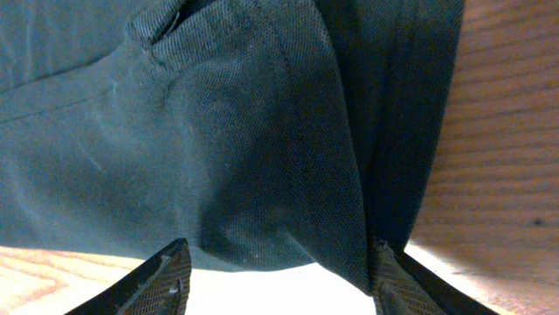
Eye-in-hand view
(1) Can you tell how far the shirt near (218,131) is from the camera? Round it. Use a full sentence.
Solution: The distance from the camera to the shirt near (218,131) is 11 cm.
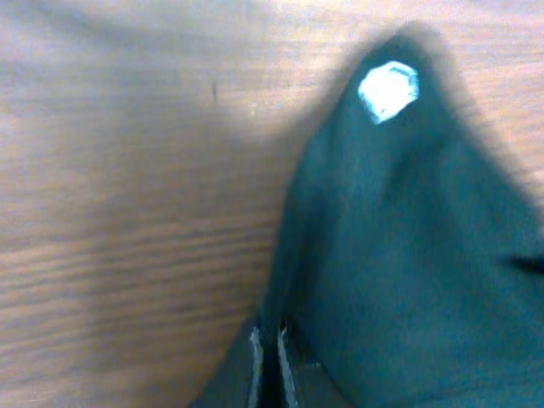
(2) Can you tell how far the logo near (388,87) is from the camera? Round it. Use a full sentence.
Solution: The distance from the camera to the logo near (388,87) is 16 cm.
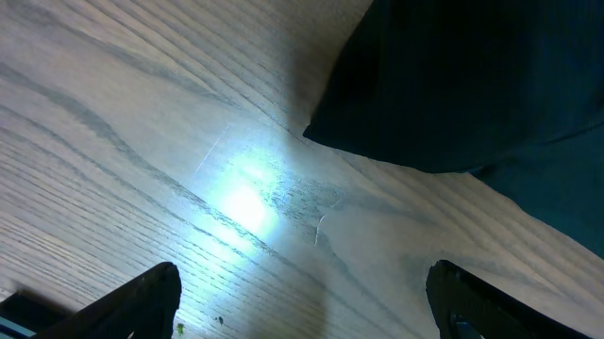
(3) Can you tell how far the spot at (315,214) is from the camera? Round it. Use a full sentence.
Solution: The distance from the camera to the spot at (315,214) is 20 cm.
